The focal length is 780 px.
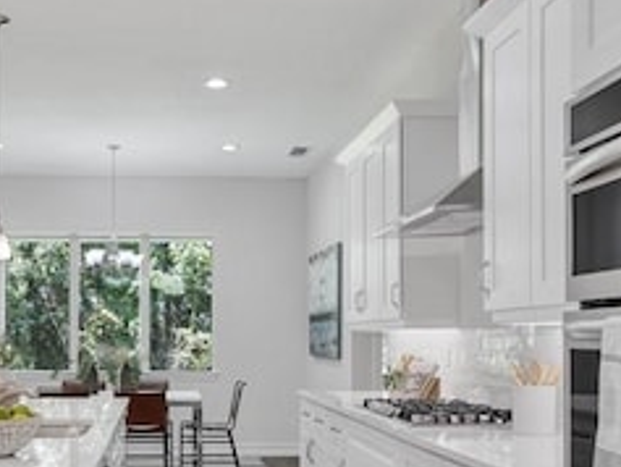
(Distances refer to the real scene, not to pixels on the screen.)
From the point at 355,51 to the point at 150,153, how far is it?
290 centimetres

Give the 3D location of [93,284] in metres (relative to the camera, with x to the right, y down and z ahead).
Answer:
(-2.28, 0.53, 7.93)

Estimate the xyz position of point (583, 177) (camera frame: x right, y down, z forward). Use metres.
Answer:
(0.57, -0.11, 1.84)

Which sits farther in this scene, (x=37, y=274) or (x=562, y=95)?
(x=37, y=274)

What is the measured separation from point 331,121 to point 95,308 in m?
3.29

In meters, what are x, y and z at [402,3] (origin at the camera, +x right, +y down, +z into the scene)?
(0.41, -1.09, 4.13)

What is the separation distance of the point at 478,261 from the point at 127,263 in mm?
4916

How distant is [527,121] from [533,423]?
105 cm

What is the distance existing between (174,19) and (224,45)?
18.2 inches

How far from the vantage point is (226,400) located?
7.97 metres

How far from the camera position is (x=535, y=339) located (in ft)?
11.3

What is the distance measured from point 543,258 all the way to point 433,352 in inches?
88.4

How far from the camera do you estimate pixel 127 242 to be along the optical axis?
26.4ft

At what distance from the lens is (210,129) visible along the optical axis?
6337mm

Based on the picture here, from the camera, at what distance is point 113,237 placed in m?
8.00

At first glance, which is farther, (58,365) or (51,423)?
(58,365)

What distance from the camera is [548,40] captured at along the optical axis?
105 inches

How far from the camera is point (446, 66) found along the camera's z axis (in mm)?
4532

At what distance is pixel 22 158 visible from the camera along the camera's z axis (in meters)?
7.11

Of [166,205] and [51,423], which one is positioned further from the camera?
[166,205]

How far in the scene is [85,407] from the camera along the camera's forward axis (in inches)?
140
